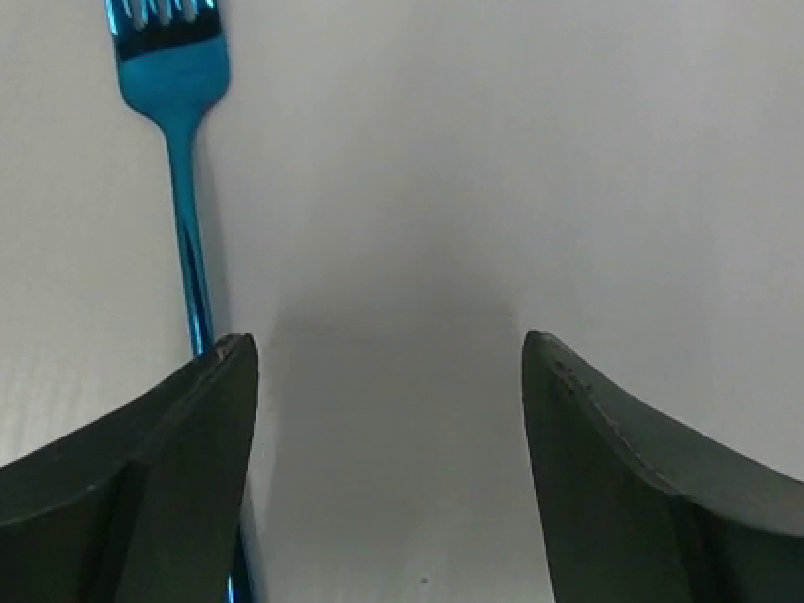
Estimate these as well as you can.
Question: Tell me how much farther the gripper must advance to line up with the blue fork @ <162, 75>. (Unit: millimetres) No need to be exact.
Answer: about 54 millimeters

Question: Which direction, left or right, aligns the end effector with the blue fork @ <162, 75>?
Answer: left

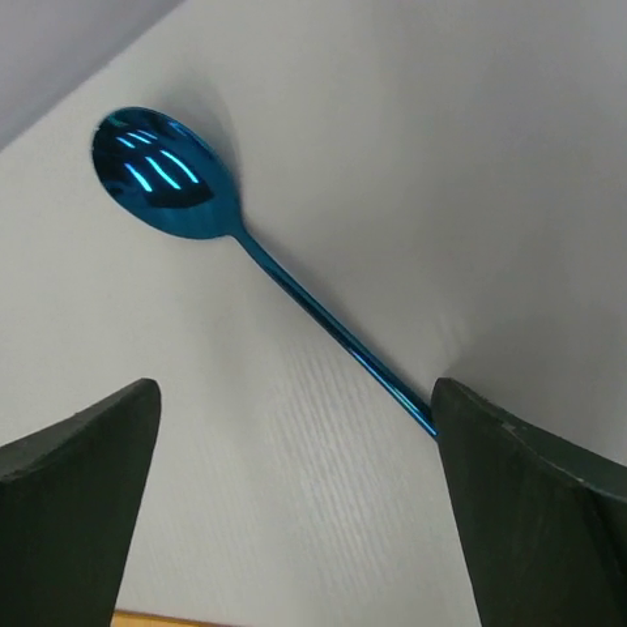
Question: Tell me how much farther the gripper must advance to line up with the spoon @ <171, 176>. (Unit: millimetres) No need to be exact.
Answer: about 63 millimeters

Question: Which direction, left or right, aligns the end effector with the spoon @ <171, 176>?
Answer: left

